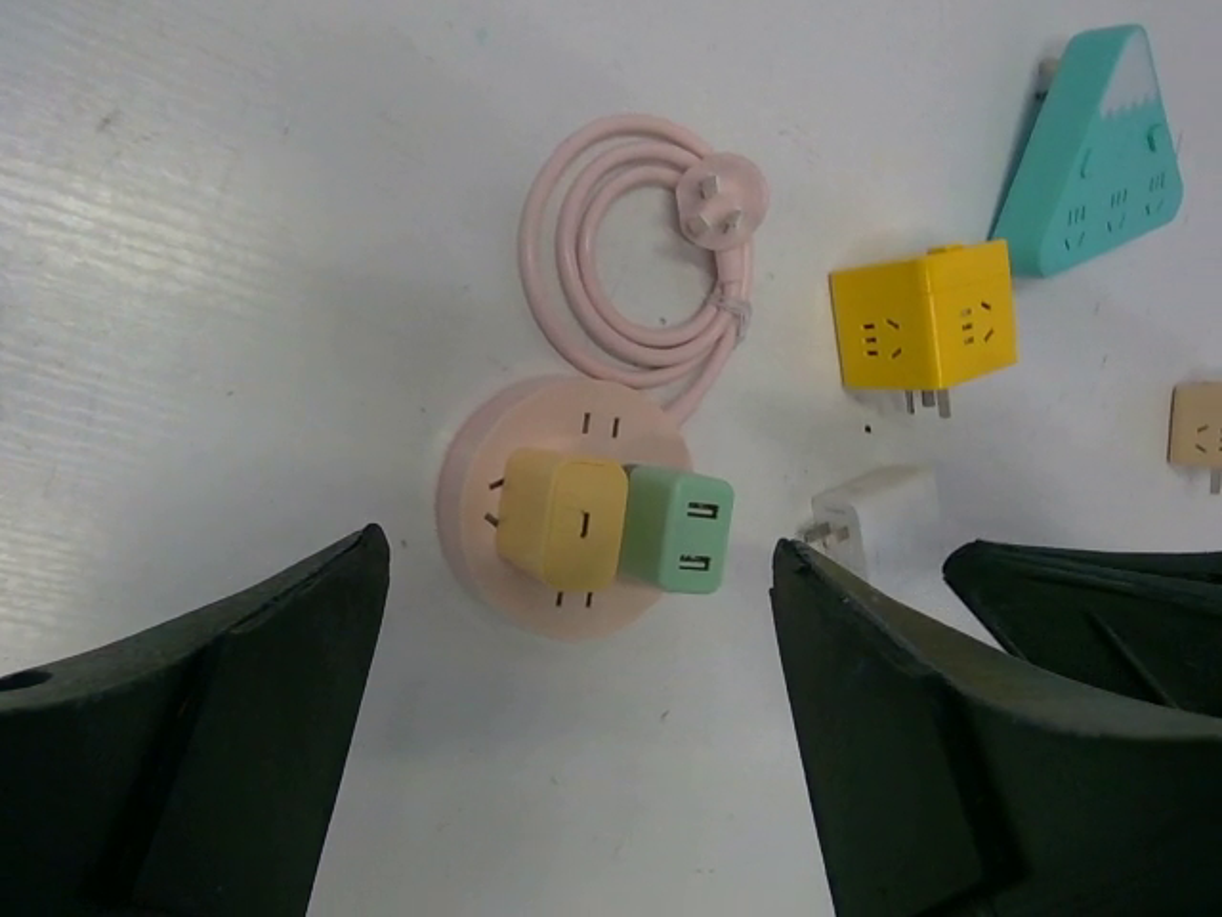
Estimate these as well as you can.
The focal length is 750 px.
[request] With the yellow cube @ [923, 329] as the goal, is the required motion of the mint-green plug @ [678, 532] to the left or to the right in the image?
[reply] Right
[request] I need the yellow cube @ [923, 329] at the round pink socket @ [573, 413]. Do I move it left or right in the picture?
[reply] Left
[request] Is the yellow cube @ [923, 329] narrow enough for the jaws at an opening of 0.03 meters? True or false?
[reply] False
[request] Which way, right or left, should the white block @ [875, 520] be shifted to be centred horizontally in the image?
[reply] Left
